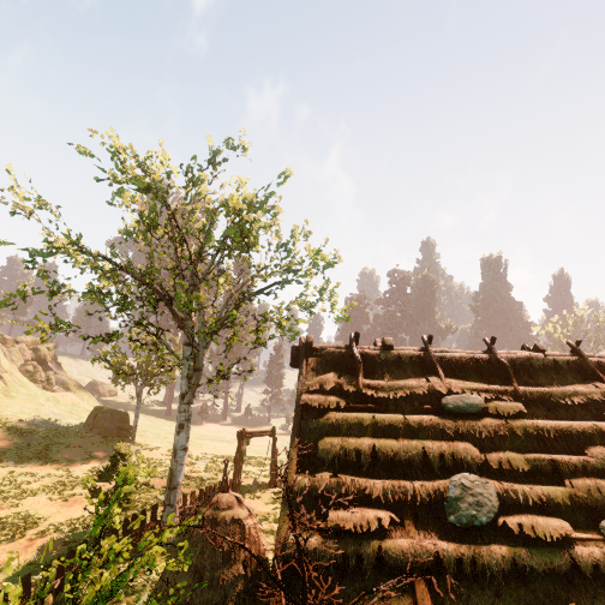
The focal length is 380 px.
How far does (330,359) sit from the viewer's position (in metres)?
9.81

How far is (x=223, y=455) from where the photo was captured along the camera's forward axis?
36.1 metres

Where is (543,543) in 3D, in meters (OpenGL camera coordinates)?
(3.84, -3.84, -5.72)

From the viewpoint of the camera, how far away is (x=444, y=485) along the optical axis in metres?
6.54

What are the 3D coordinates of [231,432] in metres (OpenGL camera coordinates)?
(-10.40, -19.59, -57.32)

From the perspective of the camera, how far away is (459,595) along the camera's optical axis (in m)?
5.21

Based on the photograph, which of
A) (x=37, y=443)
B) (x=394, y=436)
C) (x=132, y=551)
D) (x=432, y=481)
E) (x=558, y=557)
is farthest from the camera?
(x=37, y=443)

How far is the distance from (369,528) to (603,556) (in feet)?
11.7

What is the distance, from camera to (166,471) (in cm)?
2756

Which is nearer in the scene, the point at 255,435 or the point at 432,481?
the point at 432,481

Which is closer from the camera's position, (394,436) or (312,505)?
(312,505)

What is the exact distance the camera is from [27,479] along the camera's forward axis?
23.5m

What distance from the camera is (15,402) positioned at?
1456 inches

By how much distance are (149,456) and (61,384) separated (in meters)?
22.8

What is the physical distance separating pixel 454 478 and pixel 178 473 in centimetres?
1227

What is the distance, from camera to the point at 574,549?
5.54 m

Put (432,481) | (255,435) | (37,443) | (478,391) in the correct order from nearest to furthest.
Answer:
1. (432,481)
2. (478,391)
3. (255,435)
4. (37,443)

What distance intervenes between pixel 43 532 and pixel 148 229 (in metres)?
13.9

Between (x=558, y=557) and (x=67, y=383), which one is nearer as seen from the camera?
(x=558, y=557)

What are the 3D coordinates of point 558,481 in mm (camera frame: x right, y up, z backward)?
(4787, -3360, -6718)

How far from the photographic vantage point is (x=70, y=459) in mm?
28241

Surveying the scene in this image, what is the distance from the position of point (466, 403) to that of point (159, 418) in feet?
184

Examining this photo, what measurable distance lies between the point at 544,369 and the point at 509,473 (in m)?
3.66
